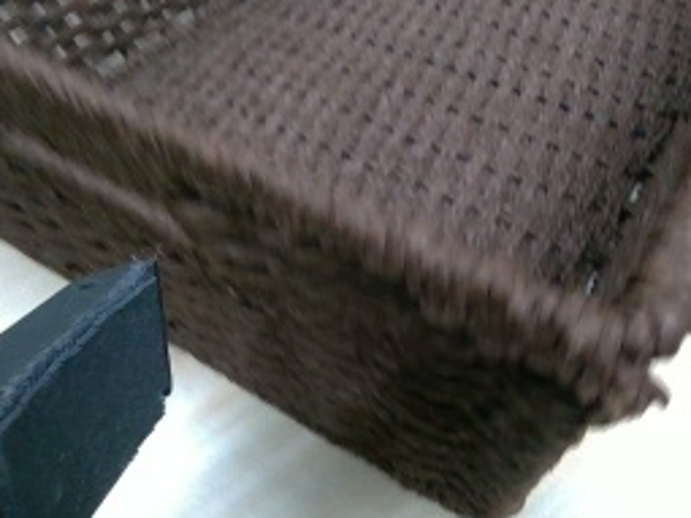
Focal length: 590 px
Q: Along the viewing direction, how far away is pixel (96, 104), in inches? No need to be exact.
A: It's about 5 in away.
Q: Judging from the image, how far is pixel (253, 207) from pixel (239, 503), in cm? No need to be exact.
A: Somewhere around 11 cm.
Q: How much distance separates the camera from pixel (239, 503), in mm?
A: Somewhere near 187 mm.
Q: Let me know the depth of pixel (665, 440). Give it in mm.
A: Its depth is about 183 mm.
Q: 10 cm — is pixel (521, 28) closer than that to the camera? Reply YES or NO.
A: NO
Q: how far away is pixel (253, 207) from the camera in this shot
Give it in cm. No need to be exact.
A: Roughly 12 cm.
